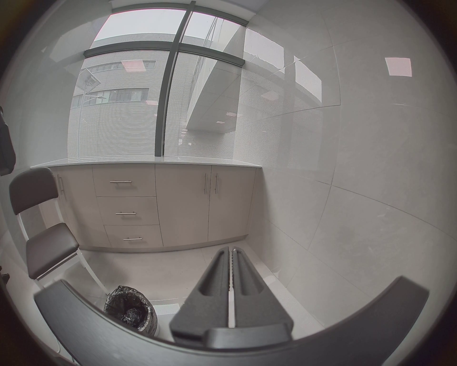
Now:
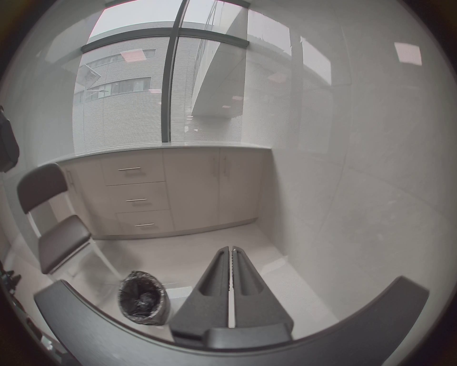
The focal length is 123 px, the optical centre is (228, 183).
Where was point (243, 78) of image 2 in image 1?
[238, 96]
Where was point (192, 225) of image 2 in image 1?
[182, 240]
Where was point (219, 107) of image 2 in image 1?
[213, 123]
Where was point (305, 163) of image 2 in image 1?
[295, 182]
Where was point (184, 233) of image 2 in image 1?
[173, 249]
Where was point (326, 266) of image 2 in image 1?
[316, 283]
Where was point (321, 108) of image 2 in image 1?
[312, 129]
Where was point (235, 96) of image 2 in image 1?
[229, 112]
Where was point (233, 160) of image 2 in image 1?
[225, 177]
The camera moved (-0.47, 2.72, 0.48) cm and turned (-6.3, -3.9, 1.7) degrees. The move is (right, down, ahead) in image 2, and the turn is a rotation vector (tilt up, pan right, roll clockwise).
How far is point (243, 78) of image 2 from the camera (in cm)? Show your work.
Match in image 1: (238, 96)
Lens distortion: too large to triangulate
Depth by eye ≈ 114.2 cm
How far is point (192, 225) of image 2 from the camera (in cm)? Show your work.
Match in image 1: (182, 240)
Lens distortion: too large to triangulate
Depth by eye ≈ 96.8 cm
